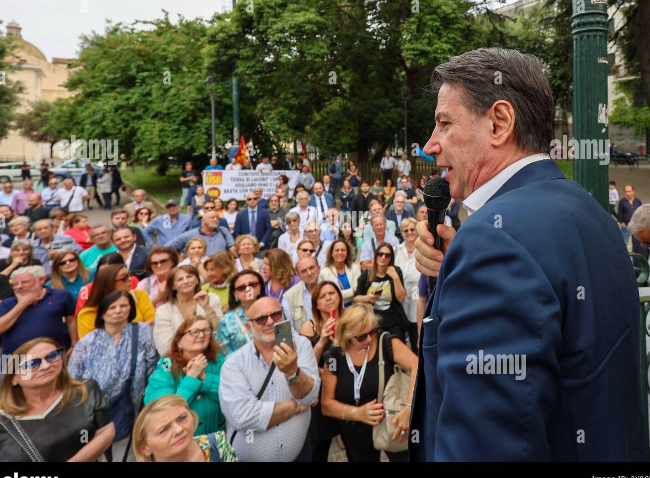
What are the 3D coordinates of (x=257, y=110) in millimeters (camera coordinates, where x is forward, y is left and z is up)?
(24773, 2750, 5234)

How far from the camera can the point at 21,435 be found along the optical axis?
11.1 ft

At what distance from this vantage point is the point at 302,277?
6.21m

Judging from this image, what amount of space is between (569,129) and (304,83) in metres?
24.3

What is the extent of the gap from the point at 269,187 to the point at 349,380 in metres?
10.7

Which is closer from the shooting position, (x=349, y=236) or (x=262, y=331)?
(x=262, y=331)

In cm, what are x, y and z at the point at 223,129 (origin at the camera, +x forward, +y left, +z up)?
(2740, 456, 492)

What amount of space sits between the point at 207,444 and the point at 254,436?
1.21 ft

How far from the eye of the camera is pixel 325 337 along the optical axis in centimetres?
482

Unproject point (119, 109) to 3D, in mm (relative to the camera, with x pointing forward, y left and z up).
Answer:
(27654, 9313, 5849)

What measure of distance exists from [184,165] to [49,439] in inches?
1119

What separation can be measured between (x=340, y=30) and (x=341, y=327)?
20.5 metres

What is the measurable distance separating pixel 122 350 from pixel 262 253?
3.85 meters

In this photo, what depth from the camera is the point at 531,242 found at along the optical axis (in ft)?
3.90

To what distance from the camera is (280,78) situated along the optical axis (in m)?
23.6

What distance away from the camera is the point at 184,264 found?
5970 mm

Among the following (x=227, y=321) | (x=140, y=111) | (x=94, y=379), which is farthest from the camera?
(x=140, y=111)

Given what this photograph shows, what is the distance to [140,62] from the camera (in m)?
28.0

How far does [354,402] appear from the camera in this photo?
432 centimetres

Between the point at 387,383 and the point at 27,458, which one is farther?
the point at 387,383

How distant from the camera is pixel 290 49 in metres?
22.5

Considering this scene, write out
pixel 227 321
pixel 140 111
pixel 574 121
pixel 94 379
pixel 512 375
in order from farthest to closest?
pixel 140 111
pixel 227 321
pixel 94 379
pixel 574 121
pixel 512 375

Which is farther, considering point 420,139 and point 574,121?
point 420,139
